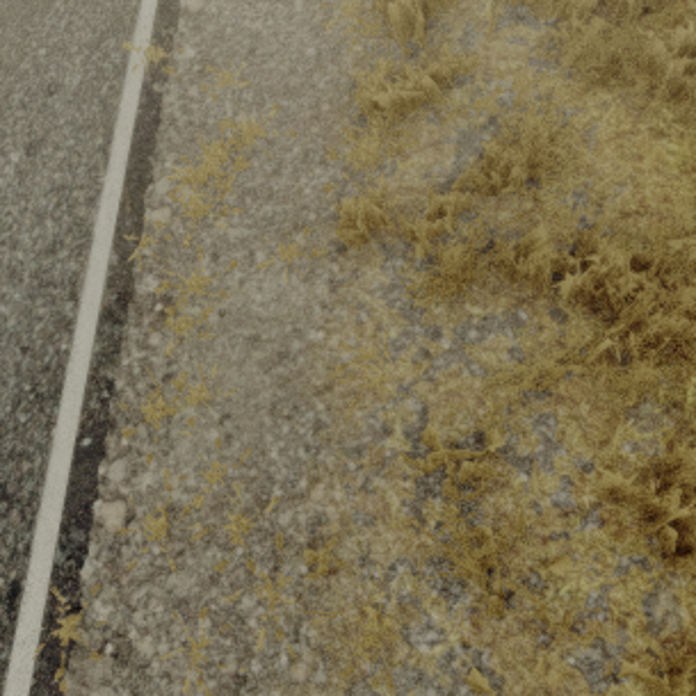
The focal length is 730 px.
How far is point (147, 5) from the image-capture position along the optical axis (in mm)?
6454

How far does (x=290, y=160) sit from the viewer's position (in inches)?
220

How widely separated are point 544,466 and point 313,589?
4.94ft

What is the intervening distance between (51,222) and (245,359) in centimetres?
216

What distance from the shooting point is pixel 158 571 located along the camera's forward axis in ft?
15.2

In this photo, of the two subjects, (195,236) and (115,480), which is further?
(195,236)

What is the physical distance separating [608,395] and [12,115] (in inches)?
216

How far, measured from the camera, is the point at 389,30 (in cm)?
571

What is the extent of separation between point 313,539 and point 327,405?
0.84m

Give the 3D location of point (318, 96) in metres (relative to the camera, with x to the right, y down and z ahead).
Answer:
(-0.26, -2.02, 5.74)

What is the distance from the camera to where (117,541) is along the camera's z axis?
4748 mm

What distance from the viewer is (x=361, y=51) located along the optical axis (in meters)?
5.81

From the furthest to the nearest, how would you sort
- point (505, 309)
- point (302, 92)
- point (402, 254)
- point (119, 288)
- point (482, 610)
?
point (302, 92) > point (119, 288) > point (402, 254) > point (505, 309) > point (482, 610)

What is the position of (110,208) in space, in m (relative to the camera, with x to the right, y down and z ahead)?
(-1.94, -1.14, 5.65)

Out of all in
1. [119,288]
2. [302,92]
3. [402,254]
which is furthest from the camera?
[302,92]

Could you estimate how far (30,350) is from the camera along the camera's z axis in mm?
5295

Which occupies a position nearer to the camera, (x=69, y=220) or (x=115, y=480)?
(x=115, y=480)

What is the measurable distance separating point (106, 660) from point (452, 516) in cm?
234

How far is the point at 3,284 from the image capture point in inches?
219

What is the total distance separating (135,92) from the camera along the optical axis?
6076 millimetres

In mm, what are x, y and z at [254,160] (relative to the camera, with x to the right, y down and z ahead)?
(-769, -1500, 5670)

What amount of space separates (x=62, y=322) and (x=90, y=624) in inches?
84.5

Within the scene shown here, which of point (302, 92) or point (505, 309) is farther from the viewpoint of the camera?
point (302, 92)
